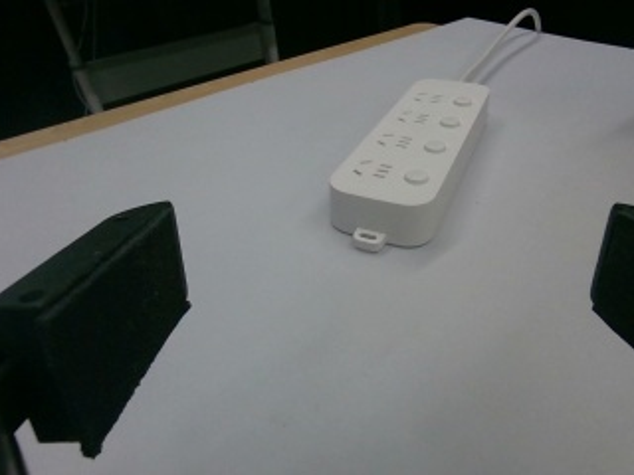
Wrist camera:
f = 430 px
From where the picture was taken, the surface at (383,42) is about 62 cm away.
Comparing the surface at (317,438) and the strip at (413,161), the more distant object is the strip at (413,161).
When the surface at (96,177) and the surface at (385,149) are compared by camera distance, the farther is the surface at (96,177).
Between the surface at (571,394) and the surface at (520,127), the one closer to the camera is the surface at (571,394).
